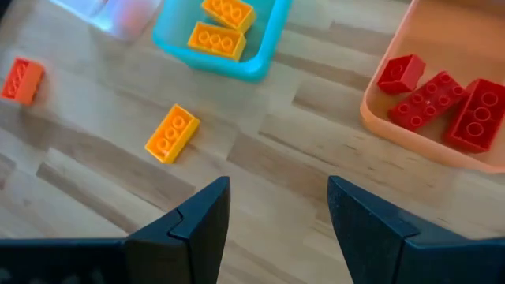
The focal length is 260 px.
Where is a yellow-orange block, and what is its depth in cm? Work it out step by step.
Pixel: (171, 132)
Edges: (156, 158), (189, 112)
Span in the image = √((189 − 156)² + (158 − 112)²) = 57 px
Physical span ≈ 6.6 cm
Distance = focal length × physical span ÷ span in the image = 260 × 6.6 ÷ 57 = 30.1 cm
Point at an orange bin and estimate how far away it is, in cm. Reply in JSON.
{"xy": [383, 109], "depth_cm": 27.9}
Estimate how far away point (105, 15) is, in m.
0.309
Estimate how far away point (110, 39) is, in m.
0.376
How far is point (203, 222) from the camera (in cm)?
6.9
